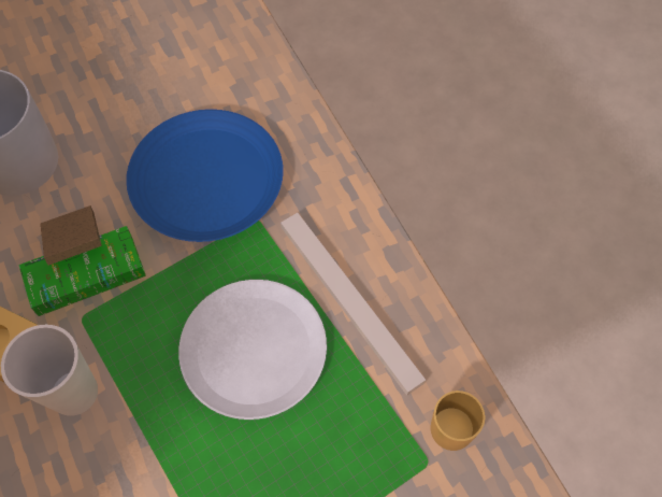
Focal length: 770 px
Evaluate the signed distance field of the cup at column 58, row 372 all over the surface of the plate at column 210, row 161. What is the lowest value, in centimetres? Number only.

16

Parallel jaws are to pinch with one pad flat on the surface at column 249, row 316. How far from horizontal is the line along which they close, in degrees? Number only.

90

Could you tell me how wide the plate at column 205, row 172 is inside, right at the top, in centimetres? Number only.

17

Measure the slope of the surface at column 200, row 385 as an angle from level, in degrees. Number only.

31

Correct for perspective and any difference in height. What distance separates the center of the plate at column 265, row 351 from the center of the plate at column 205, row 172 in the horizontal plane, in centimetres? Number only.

21

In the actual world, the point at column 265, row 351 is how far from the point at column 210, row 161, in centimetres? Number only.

24

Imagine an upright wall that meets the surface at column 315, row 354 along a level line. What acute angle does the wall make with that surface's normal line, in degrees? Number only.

31

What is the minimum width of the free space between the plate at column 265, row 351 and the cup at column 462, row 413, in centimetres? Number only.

12

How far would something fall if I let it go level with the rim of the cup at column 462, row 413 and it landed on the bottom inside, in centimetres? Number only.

5

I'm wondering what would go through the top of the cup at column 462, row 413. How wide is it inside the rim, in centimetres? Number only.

4

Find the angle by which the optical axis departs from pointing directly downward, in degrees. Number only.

27

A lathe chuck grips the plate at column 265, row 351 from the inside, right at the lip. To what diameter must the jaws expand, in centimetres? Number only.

14

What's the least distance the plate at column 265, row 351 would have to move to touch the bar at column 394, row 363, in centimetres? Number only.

3

